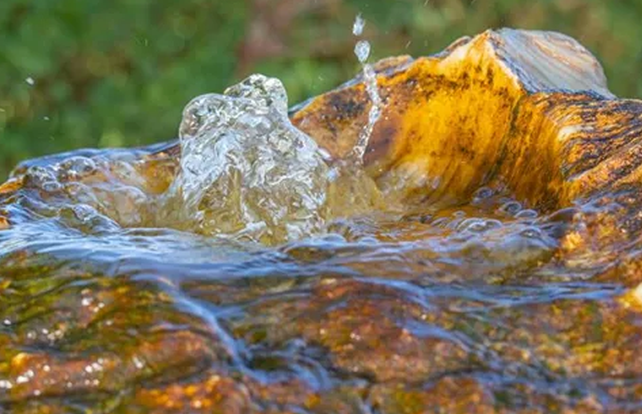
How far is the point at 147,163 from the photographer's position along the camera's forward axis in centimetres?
229

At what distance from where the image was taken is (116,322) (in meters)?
1.54

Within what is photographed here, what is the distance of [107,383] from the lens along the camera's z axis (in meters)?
1.49

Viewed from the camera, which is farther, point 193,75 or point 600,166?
point 193,75

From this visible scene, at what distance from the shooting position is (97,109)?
15.8 ft

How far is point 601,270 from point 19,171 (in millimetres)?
937

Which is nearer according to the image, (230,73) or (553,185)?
(553,185)

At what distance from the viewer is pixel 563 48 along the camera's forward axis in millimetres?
2393

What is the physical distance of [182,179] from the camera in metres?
2.17

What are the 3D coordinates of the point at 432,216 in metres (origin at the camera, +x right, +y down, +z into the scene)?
(0.16, 0.01, 2.06)

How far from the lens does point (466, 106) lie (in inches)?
88.4

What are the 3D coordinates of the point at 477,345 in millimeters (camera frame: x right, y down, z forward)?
(167, 148, 1543)

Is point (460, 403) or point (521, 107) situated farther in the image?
point (521, 107)

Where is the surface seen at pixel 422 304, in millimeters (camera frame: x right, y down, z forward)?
(112, 108, 1586)

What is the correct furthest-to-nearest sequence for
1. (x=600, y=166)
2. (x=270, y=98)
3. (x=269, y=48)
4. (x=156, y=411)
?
(x=269, y=48) → (x=270, y=98) → (x=600, y=166) → (x=156, y=411)

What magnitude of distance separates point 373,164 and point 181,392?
0.94 m

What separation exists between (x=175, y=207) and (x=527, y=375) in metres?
0.77

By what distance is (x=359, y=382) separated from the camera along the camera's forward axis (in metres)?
1.50

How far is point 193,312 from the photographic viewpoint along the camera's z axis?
1.55m

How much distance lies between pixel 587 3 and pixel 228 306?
3.85m

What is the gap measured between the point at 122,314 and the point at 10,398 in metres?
0.15

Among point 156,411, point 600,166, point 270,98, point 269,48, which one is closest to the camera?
point 156,411

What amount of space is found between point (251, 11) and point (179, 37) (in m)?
0.68
